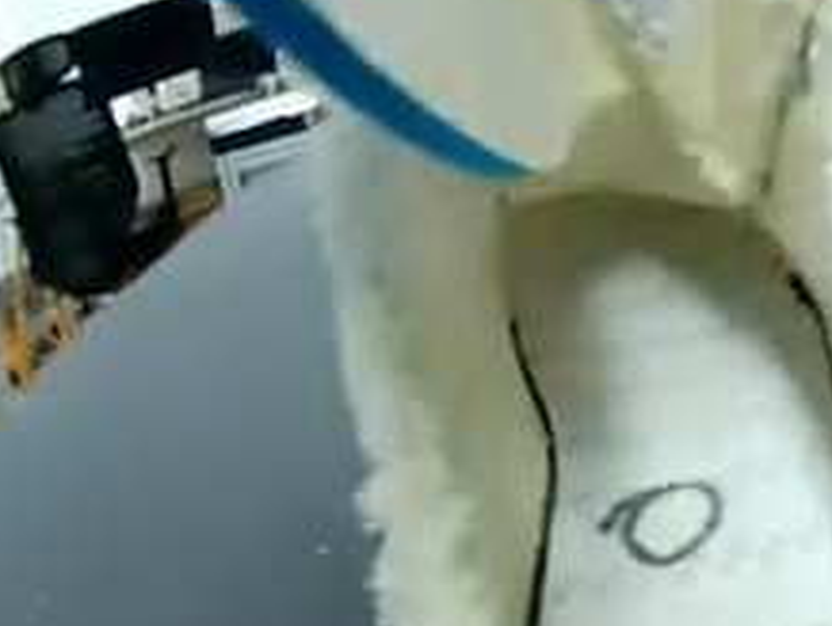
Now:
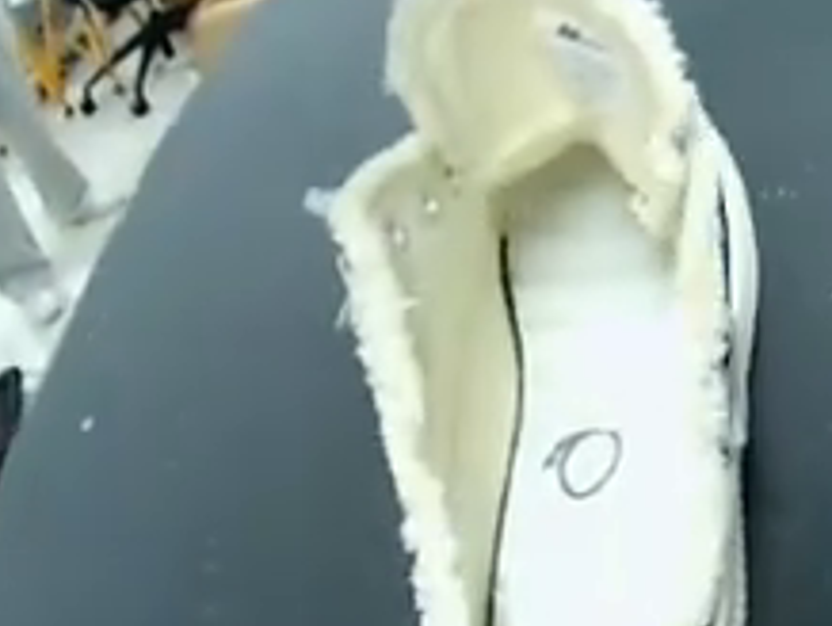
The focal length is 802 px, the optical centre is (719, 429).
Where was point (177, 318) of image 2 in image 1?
[90, 452]
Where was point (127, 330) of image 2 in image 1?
[31, 466]
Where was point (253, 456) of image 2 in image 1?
[153, 584]
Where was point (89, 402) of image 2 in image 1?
out of view
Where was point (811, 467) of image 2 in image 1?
out of view
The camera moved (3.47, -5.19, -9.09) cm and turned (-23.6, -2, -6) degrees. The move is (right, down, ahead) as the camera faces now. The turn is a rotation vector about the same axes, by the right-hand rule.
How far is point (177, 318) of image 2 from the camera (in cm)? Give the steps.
In image 1: (90, 452)
Lens distortion: too large to triangulate
Estimated depth ≈ 29.0 cm
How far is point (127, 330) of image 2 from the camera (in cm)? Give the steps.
In image 1: (31, 466)
Lens distortion: too large to triangulate
Estimated depth ≈ 28.8 cm
